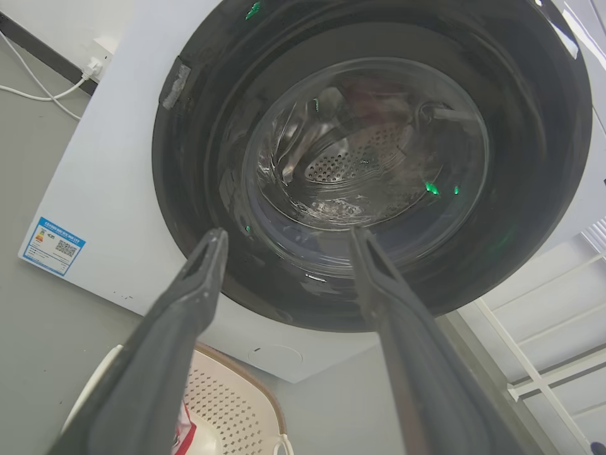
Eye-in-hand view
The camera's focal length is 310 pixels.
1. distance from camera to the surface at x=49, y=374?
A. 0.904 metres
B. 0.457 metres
B
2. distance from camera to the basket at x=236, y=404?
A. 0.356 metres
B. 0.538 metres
B
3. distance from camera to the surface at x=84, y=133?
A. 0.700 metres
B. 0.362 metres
B
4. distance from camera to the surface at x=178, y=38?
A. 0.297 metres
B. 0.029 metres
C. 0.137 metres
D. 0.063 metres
A
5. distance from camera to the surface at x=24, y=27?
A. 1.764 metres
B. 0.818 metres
B
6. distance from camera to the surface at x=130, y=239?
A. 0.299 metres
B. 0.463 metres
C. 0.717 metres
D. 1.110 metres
B
